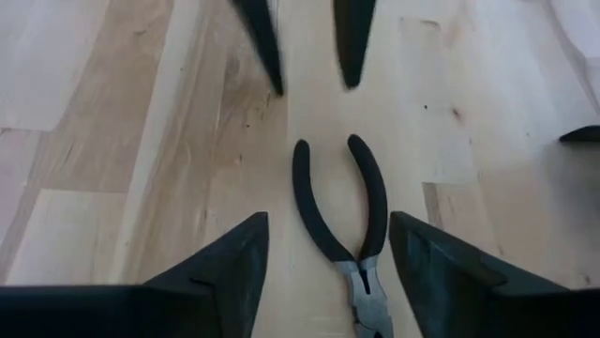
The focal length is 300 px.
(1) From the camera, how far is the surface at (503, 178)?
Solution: 21.2 cm
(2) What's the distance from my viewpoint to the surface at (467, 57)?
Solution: 25.6 cm
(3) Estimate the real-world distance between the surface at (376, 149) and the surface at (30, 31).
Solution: 24.2 cm
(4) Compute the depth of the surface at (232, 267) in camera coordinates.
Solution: 6.7 cm
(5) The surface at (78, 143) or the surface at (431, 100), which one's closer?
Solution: the surface at (78, 143)
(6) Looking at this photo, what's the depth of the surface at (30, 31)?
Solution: 19.9 cm
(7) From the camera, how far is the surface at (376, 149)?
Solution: 20.5 cm
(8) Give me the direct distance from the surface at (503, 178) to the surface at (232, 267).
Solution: 21.5 cm
